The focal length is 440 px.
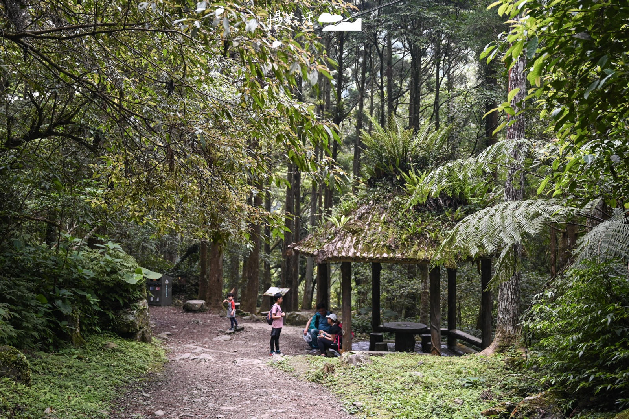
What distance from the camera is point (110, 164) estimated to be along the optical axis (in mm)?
5633

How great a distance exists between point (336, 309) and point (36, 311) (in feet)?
62.9

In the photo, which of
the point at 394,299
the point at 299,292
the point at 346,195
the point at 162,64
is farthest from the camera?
the point at 299,292

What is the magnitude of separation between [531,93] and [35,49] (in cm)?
432

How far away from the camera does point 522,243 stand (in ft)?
18.5

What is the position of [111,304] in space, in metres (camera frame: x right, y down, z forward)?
(-4.39, 2.05, 9.46)

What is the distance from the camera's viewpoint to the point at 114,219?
8102mm

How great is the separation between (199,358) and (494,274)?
6665mm

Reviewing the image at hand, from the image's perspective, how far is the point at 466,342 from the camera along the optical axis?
1380 centimetres

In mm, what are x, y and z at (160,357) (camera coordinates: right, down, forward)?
(-3171, 3030, 9016)

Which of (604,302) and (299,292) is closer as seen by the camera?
(604,302)

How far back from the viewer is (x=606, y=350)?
438 centimetres

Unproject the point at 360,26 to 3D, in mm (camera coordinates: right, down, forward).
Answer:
(327, -1305, 3131)

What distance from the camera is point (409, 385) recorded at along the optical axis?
677 centimetres

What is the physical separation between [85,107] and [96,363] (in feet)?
13.6

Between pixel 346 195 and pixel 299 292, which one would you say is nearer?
pixel 346 195

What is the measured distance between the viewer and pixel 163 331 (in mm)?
12852

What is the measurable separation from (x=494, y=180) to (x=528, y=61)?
13.0 feet

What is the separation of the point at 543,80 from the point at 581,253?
2.01 m

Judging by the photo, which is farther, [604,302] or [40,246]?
[40,246]

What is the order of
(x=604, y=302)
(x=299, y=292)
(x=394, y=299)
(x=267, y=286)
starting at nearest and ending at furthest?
(x=604, y=302), (x=394, y=299), (x=267, y=286), (x=299, y=292)

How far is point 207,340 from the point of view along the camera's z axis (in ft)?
41.2

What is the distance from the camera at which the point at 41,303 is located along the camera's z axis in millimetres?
7098
